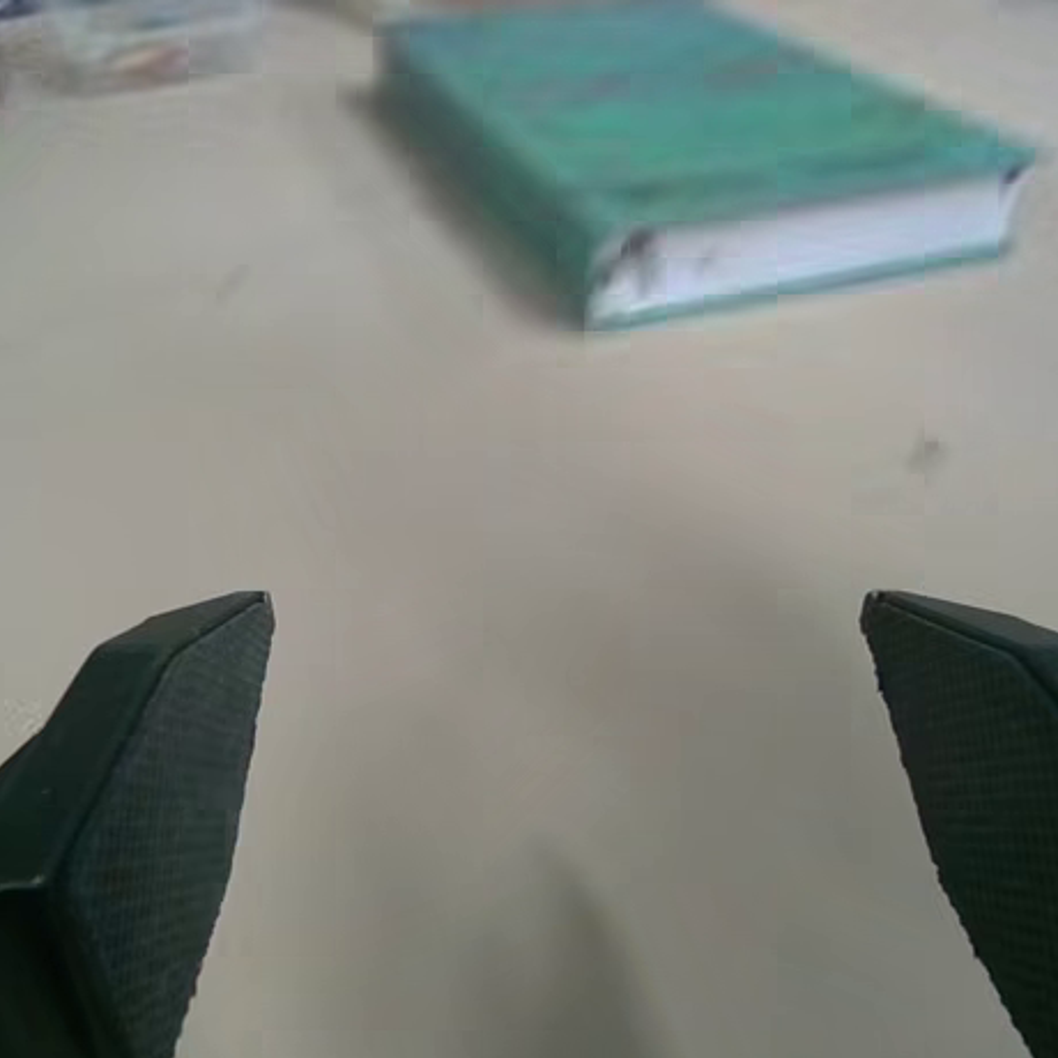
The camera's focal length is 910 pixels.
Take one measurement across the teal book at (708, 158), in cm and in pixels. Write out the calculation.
Real size ≈ 18.8 cm
Endpoints: (455, 176), (1006, 138)
Size in the image = √((1006 − 455)² + (176 − 138)²) = 552 px
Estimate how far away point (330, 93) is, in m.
0.414
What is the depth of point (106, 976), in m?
0.061
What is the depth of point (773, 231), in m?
0.262
